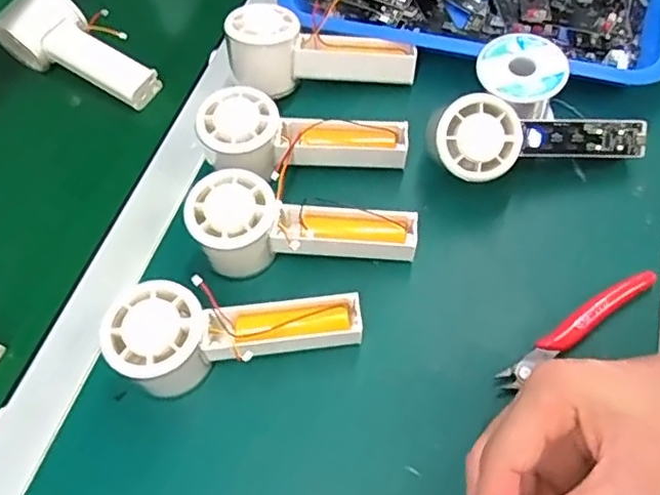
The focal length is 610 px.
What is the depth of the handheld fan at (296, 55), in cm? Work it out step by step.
Edges: (224, 24), (413, 83)
Actual span ≈ 16.1 cm
Apparent span = √((413 − 224)² + (83 − 24)²) = 198 px
Depth = focal length × actual span ÷ apparent span = 610 × 16.1 ÷ 198 = 49.6 cm
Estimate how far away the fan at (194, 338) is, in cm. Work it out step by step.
Edges: (100, 326), (359, 343)
Actual span ≈ 16.3 cm
Apparent span = √((359 − 100)² + (343 − 326)²) = 260 px
Depth = focal length × actual span ÷ apparent span = 610 × 16.3 ÷ 260 = 38.2 cm
